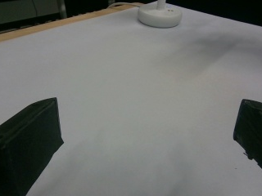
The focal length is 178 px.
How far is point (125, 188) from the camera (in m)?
0.153
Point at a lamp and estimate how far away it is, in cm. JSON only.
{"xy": [159, 15], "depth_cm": 43.4}
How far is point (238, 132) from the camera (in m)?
0.086
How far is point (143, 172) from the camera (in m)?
0.165
